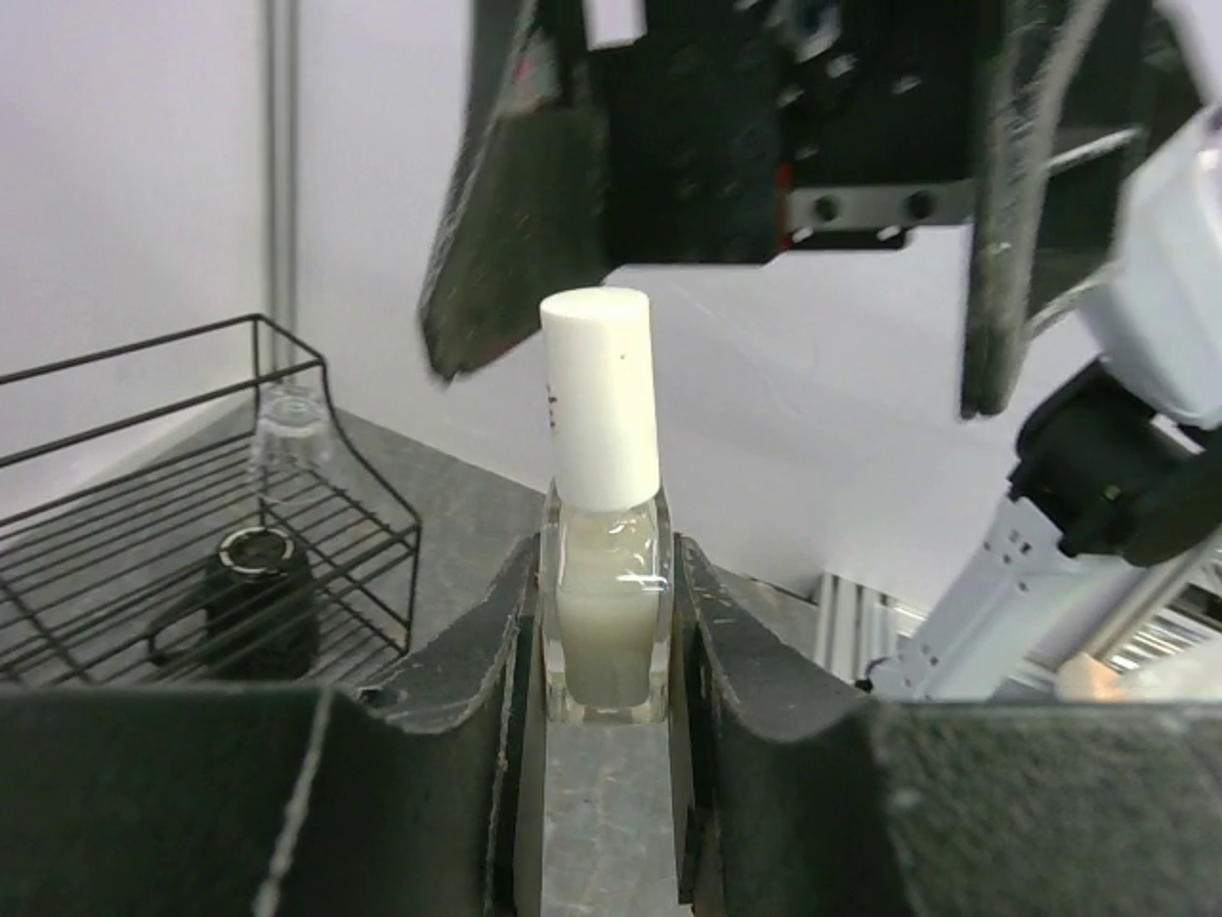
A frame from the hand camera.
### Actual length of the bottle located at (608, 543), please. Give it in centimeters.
6.7 cm

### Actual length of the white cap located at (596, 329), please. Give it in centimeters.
3.2 cm

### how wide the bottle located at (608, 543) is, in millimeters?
19 mm

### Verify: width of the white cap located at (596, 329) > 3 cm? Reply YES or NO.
NO

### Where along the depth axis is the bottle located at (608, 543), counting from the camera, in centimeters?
11.4 cm

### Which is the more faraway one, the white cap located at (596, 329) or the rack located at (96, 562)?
the rack

